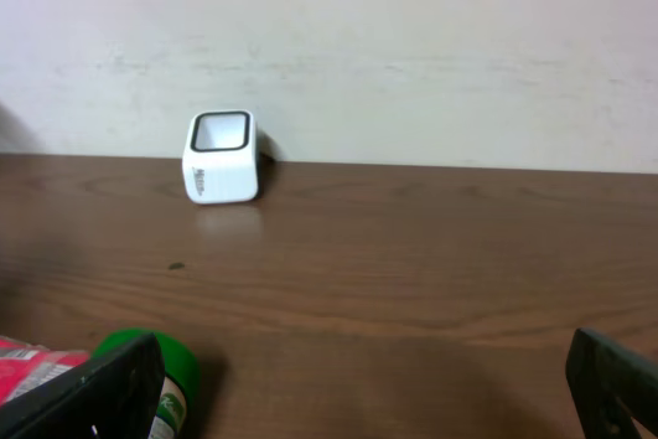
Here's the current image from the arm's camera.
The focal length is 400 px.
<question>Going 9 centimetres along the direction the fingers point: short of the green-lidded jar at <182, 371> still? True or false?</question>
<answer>True.</answer>
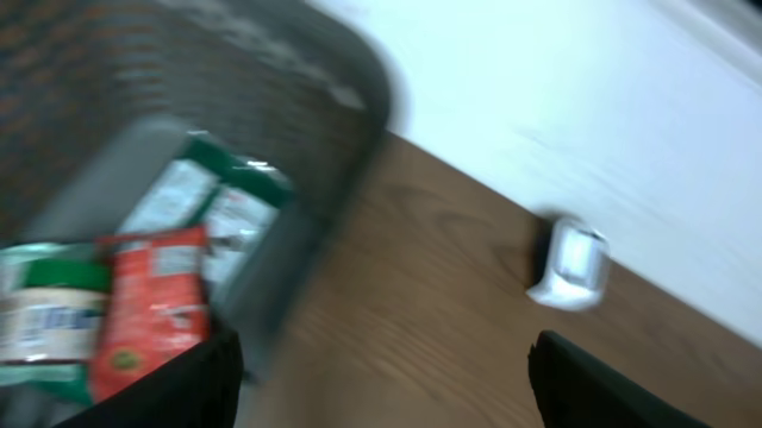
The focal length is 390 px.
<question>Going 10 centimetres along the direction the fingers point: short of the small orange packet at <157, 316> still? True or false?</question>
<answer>True.</answer>
